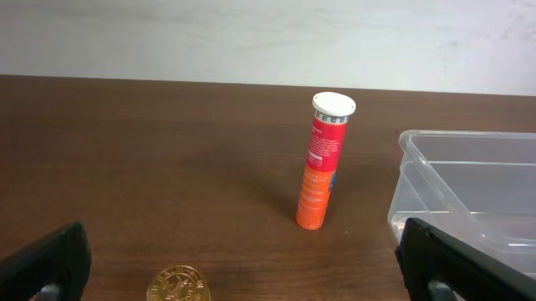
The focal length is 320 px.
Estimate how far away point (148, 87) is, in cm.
59.5
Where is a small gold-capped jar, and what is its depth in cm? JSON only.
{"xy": [179, 284], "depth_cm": 25.7}
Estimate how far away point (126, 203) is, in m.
0.338
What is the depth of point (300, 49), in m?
0.599
